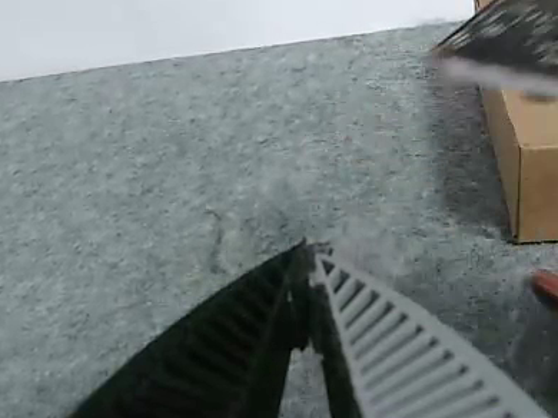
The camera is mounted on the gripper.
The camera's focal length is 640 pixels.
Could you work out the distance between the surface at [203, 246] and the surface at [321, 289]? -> It comes to 203 mm.
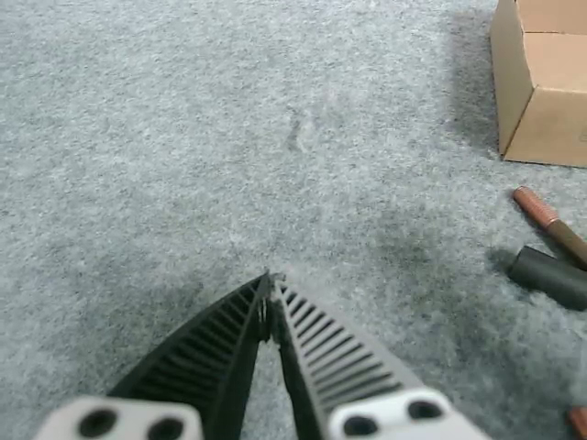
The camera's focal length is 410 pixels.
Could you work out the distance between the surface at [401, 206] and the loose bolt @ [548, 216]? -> It comes to 74 mm.
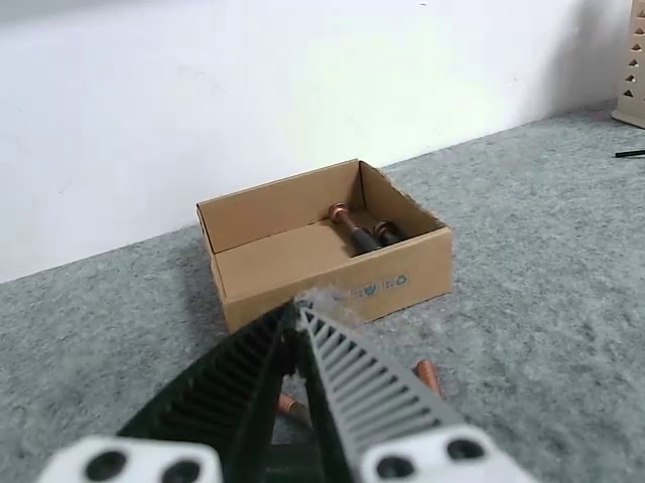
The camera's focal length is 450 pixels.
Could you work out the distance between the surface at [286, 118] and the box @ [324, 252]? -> It comes to 157 mm.
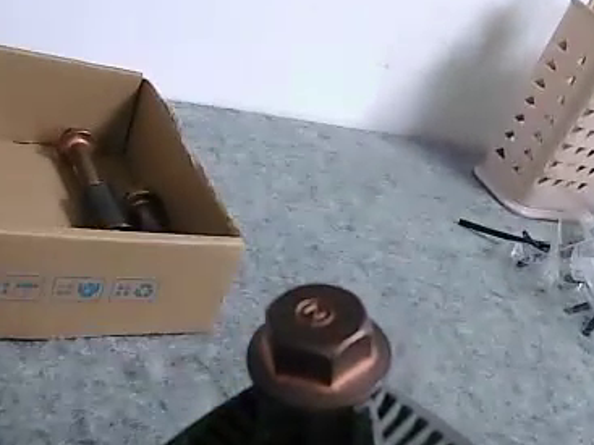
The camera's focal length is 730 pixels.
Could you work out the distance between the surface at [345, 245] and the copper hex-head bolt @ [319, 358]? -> It comes to 341 mm.
